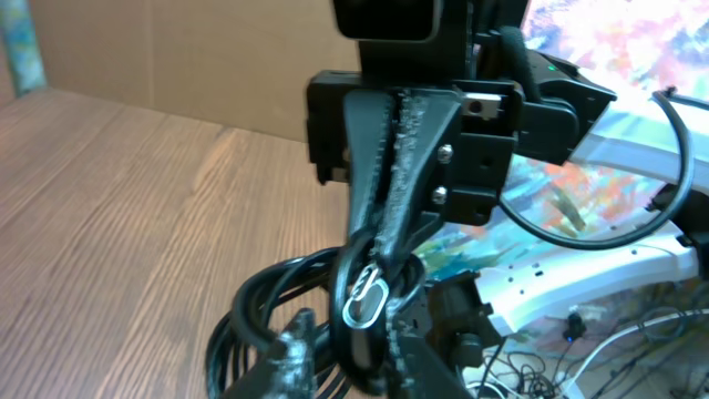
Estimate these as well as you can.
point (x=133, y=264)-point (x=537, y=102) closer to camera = Point (x=537, y=102).
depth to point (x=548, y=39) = 0.794 metres.
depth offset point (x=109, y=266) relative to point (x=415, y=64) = 0.319 metres.
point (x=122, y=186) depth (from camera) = 0.606 metres.
